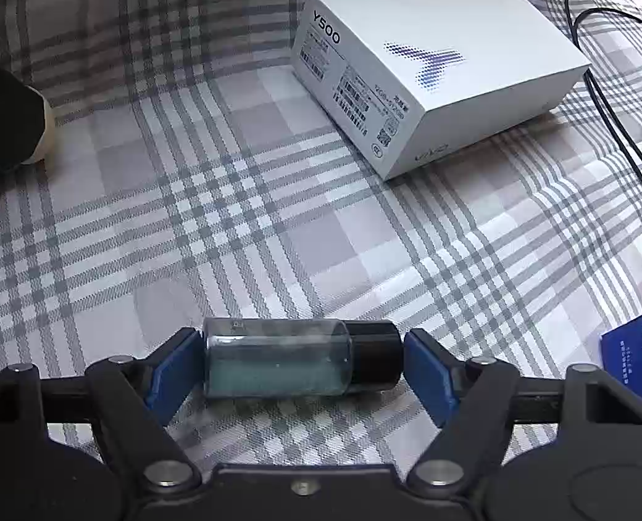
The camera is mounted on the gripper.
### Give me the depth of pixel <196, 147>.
About 20.5 centimetres.

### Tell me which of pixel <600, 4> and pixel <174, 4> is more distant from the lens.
Pixel <600, 4>.

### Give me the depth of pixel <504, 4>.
About 25.0 centimetres.

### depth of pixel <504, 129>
About 26.0 centimetres.

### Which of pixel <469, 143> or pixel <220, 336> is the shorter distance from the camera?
Pixel <220, 336>.

